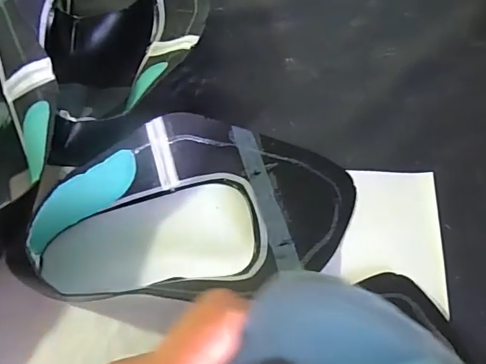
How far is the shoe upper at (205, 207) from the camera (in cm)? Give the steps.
Endpoints: (37, 207), (348, 223)
Physical size ≈ 24.1 cm
Size in pixels = √((348 - 37)² + (223 - 207)²) = 311 px
Focal length ≈ 440 px
Depth = focal length × physical size / size in pixels = 440 × 24.1 / 311 = 34.1 cm
